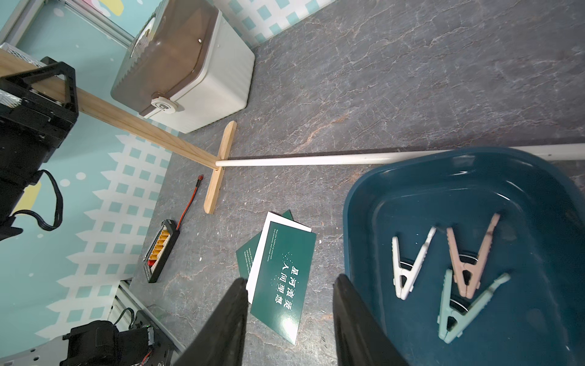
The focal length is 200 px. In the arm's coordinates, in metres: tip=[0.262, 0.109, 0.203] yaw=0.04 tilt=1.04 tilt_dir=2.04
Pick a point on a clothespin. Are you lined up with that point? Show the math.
Clothespin: pixel (403, 290)
Going straight down, the gripper lands at: (389, 287)
Gap right in the picture ≈ 0.014 m
Gap up in the picture ≈ -0.003 m
Picture right, in the arm's axes = (cos(yaw), sin(yaw)) = (cos(0.04), sin(0.04)) = (0.999, 0.040)
Picture up, in the arm's axes = (-sin(yaw), cos(yaw)) = (-0.040, 0.999)
Move = gap right × picture right + gap up × picture up = 0.014 × (0.999, 0.040) + (-0.003) × (-0.040, 0.999) = (0.014, -0.002) m
Target = tip + move = (0.262, 0.109) + (0.014, -0.002) = (0.276, 0.107) m
Distance to move = √(0.014² + (-0.002)²) = 0.014 m
Lined up (within 0.02 m)? 0.014 < 0.02, so yes
